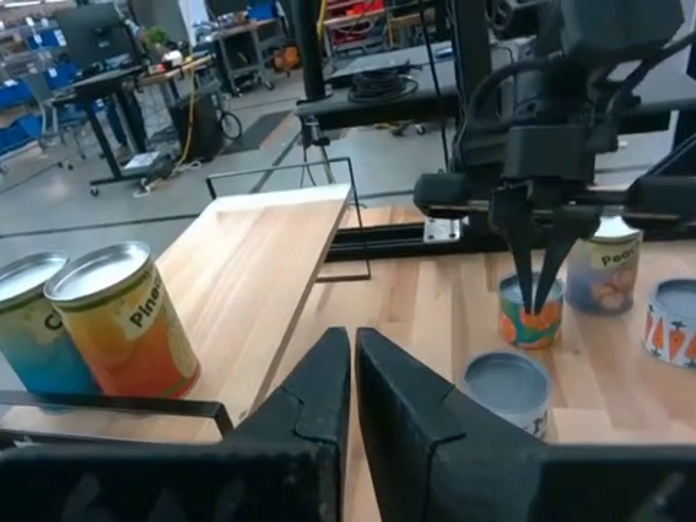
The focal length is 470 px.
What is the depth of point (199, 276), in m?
0.471
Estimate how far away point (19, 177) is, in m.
4.998
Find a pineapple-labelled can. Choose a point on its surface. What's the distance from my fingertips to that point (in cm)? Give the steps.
Where the fingertips would meet: pixel (351, 347), depth ≈ 11.0 cm
Pineapple-labelled can: pixel (106, 292), depth ≈ 27.3 cm
Forward = object depth - fingertip depth = 27.3 - 11.0 = 16.3 cm
Right of the fingertips ≈ -12.8 cm
Down from the fingertips ≈ -0.4 cm
Distance = √(forward² + right² + down²) = √(16.3² + (-12.8)² + (-0.4)²) = 20.7 cm
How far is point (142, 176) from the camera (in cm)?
384.5
